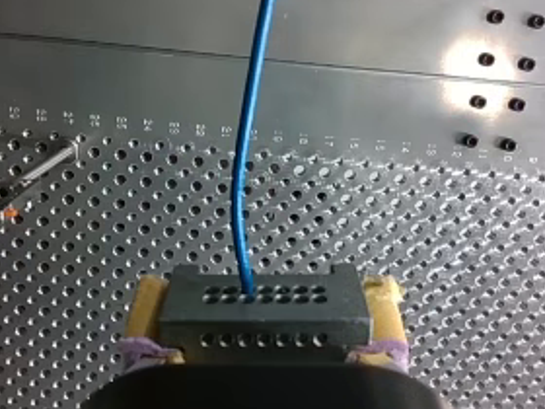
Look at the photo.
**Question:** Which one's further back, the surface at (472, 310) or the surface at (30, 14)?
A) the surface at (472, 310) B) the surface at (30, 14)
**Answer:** A

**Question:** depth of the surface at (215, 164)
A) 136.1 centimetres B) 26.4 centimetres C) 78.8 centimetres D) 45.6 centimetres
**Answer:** D

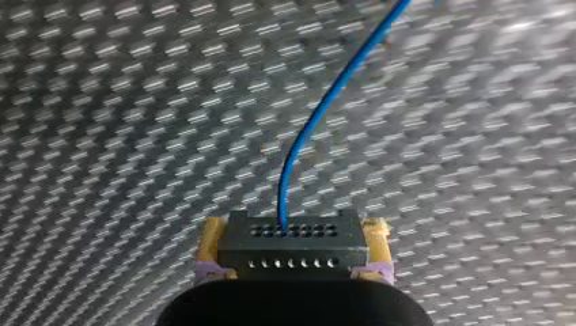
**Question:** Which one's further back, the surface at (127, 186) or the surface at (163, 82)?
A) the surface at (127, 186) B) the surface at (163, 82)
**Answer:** A

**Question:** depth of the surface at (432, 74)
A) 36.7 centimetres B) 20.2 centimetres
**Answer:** B

